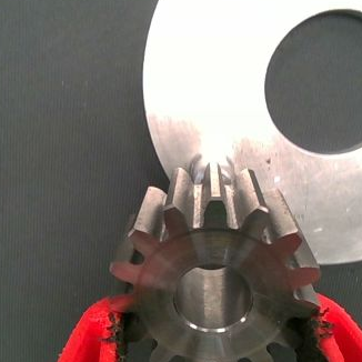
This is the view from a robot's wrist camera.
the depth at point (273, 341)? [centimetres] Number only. 8.5
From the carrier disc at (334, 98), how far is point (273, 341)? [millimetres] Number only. 106
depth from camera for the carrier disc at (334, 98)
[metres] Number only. 0.161
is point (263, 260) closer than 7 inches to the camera yes
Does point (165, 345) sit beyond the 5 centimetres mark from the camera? yes
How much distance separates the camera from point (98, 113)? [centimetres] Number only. 16.1
